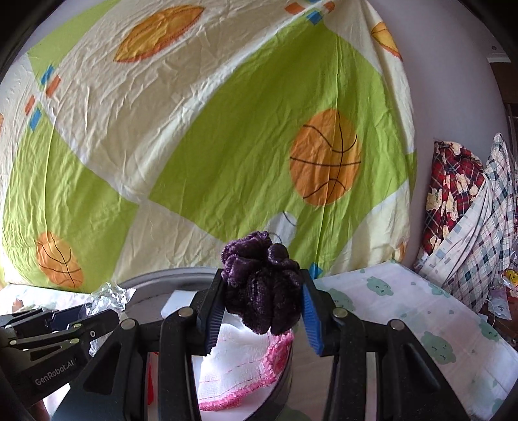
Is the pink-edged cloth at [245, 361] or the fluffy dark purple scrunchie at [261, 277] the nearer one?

It's the fluffy dark purple scrunchie.

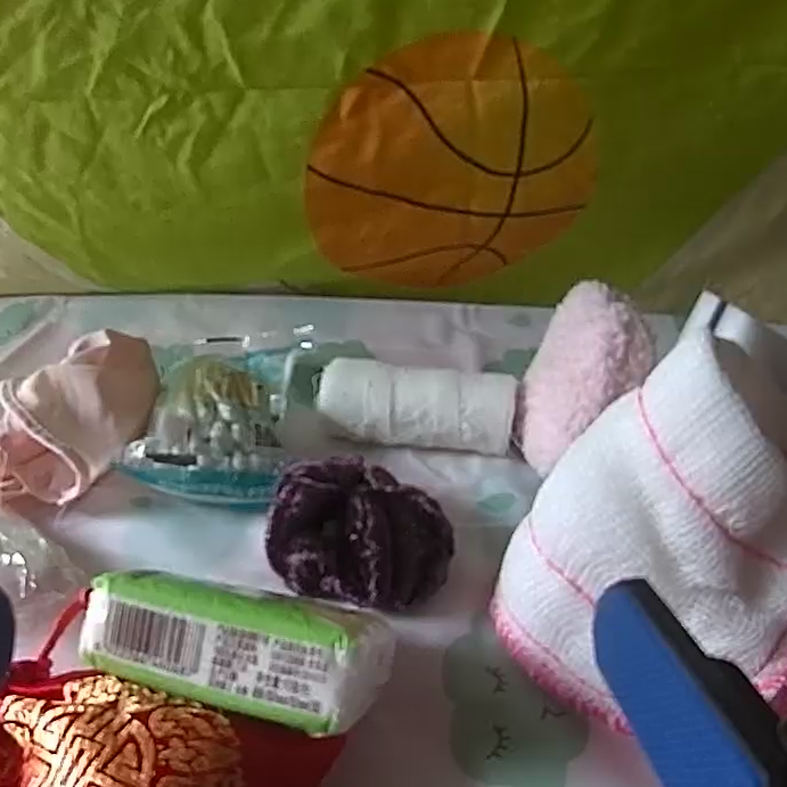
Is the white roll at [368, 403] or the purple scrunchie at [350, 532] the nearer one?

It's the purple scrunchie.

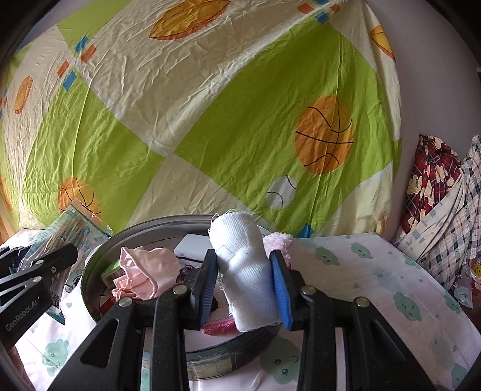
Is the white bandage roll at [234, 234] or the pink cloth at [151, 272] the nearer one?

It's the white bandage roll.

